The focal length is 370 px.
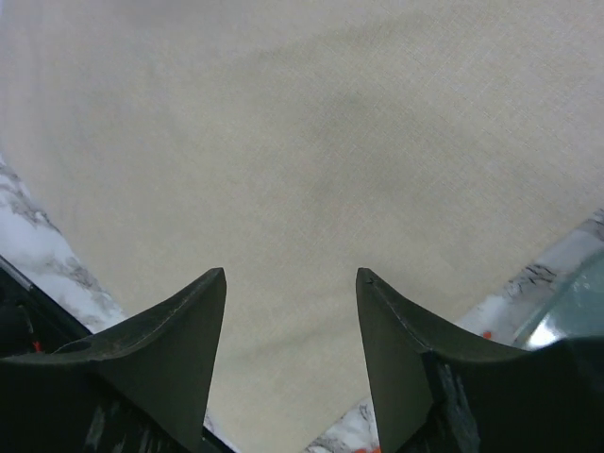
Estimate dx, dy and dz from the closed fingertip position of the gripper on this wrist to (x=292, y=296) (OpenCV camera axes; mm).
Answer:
(-3, 32, 131)

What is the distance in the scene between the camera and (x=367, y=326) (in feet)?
0.408

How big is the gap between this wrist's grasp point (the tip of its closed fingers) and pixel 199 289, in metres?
0.041

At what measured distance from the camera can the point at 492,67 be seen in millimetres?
197

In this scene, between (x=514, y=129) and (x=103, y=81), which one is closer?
(x=514, y=129)

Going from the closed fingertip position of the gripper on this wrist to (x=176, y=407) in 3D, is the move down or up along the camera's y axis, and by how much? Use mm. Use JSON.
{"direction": "down", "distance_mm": 25}

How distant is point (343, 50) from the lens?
22.8cm

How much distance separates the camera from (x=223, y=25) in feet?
0.857

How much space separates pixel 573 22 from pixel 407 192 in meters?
0.115

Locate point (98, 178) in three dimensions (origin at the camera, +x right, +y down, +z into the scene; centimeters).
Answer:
(-19.6, -4.7, 35.0)

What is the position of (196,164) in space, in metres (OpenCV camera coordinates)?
(-0.086, -0.051, 0.295)

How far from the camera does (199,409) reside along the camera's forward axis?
0.112m

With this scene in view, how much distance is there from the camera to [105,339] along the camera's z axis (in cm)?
8.1

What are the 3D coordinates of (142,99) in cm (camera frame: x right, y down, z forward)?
(-13.6, -10.8, 30.7)

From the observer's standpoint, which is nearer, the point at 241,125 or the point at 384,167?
the point at 384,167

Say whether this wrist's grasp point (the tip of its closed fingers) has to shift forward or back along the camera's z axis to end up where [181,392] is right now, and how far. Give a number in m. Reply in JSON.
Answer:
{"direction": "back", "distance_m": 0.053}

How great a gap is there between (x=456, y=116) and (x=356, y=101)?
6.0 cm

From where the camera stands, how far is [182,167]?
0.302 m

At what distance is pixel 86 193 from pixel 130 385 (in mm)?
352

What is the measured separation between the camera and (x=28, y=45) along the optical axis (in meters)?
0.358

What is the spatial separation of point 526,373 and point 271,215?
0.785ft

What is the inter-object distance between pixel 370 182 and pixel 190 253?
0.169 m

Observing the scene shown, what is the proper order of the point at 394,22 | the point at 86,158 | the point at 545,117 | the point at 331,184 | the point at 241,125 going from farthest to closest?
the point at 86,158, the point at 241,125, the point at 331,184, the point at 394,22, the point at 545,117

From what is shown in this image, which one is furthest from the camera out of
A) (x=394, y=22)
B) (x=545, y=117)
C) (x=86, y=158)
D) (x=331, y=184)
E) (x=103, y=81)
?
(x=86, y=158)

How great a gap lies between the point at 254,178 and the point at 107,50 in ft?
0.591

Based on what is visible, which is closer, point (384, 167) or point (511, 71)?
point (511, 71)

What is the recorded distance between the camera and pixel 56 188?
38.2 cm
